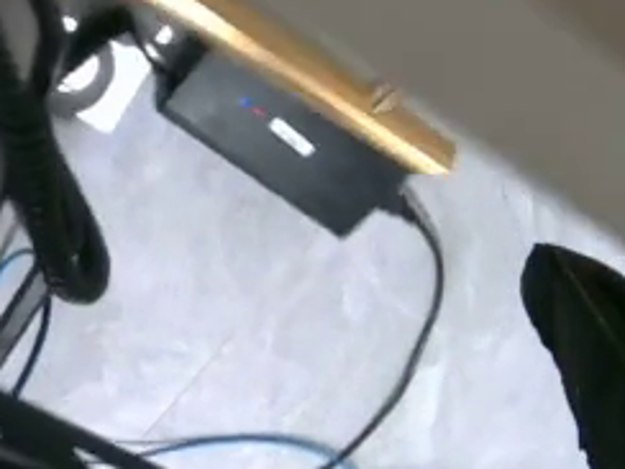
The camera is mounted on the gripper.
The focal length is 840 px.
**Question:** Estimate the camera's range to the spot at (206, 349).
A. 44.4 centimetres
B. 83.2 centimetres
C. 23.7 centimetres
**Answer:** B.

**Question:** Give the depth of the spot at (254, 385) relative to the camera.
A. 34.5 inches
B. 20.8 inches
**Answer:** A.

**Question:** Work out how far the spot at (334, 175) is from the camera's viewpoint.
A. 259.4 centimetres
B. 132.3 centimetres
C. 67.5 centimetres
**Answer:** C.

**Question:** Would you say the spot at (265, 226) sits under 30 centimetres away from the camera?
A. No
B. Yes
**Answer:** A.

